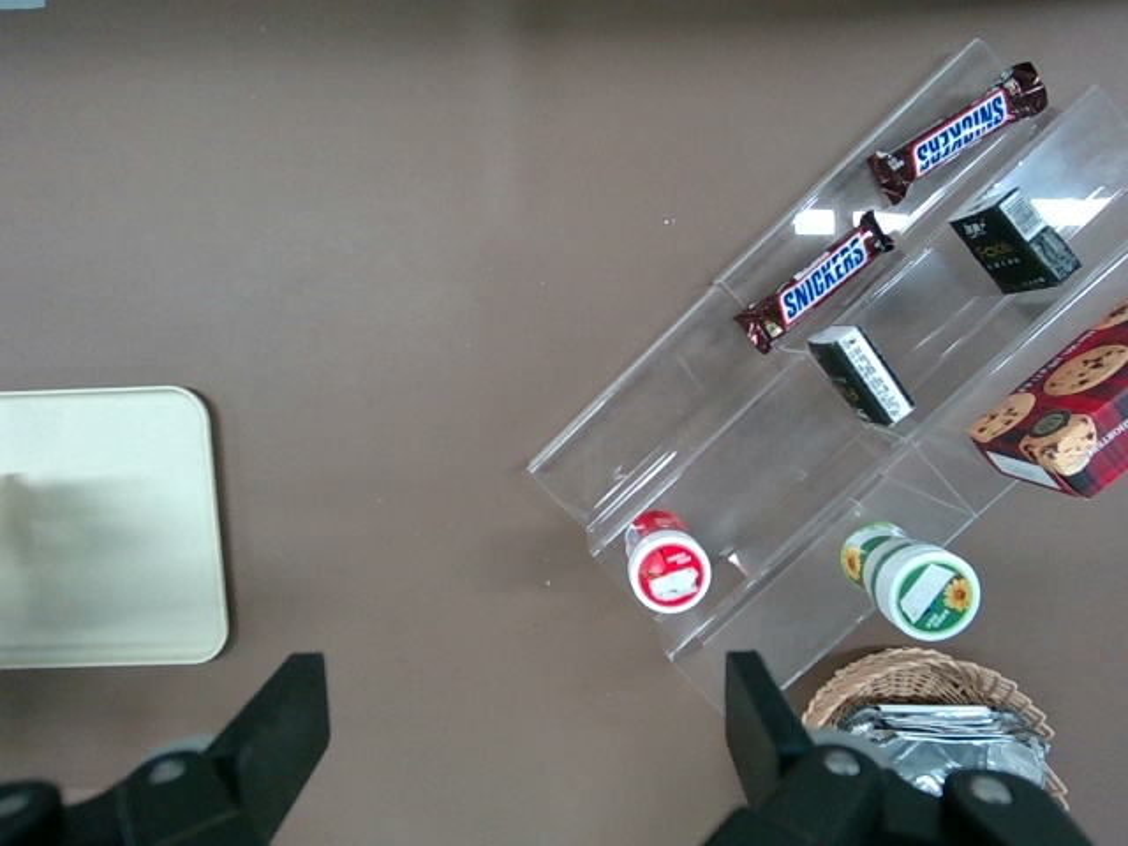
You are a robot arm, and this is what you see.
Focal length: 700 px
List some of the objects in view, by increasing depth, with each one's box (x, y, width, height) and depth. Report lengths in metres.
1. white green-labeled bottle: [841, 522, 141, 120], 0.378 m
2. white red-labeled bottle: [626, 511, 86, 102], 0.425 m
3. small black box: [809, 326, 106, 101], 0.450 m
4. chocolate candy bar: [735, 212, 159, 140], 0.535 m
5. wicker basket: [802, 649, 266, 160], 0.626 m

